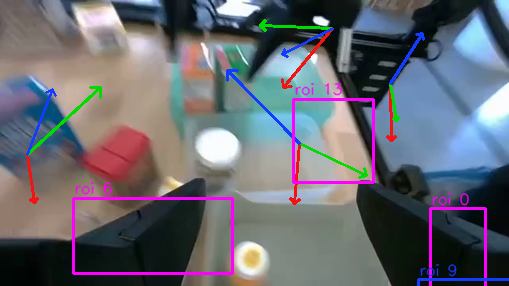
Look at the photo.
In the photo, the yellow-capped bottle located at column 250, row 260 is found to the left of the gripper.
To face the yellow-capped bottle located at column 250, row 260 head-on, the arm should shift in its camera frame down.
